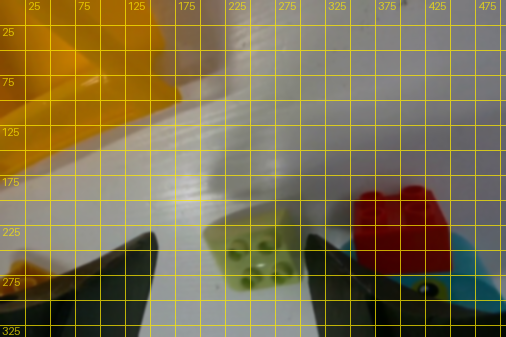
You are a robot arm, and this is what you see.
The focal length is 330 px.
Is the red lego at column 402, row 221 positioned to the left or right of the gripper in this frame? In this image, the red lego at column 402, row 221 sits on the gripper's right.
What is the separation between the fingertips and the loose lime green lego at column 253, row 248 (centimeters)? The straight-line distance between the gripper tips and the loose lime green lego at column 253, row 248 is 1.3 cm.
